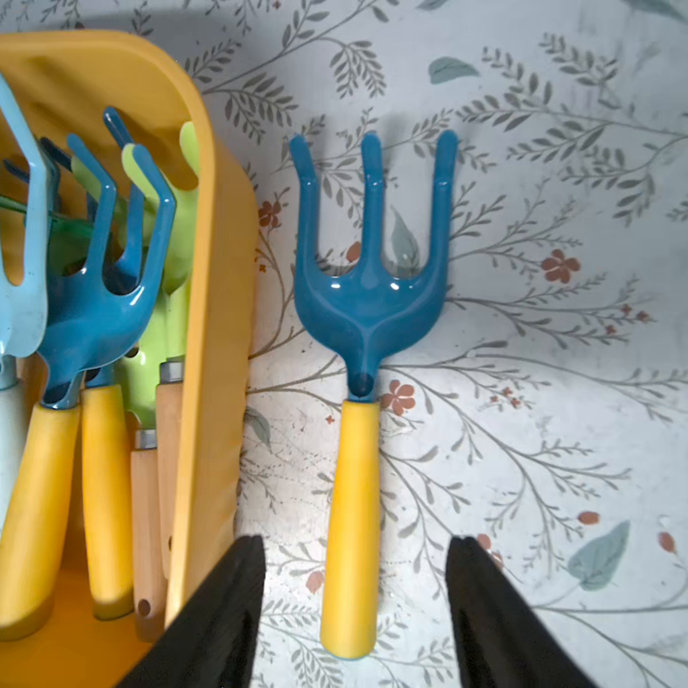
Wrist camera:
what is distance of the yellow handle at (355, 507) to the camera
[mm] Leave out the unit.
171
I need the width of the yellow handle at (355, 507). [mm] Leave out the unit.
23
